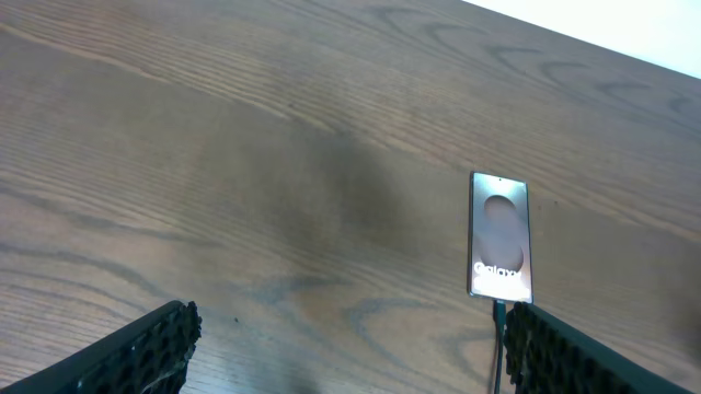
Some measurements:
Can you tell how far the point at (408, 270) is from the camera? approx. 40.5cm
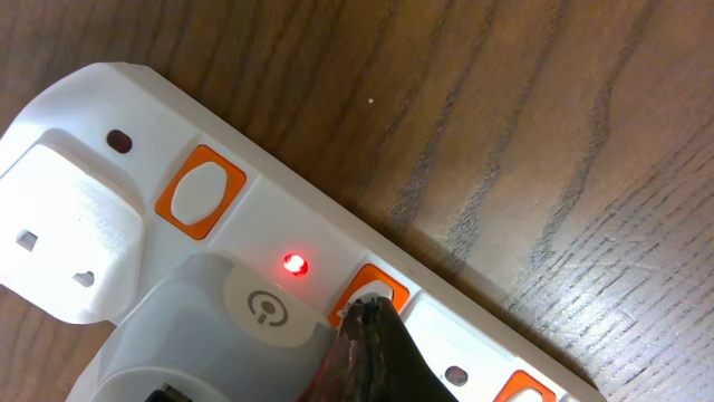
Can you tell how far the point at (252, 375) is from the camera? approx. 7.0cm
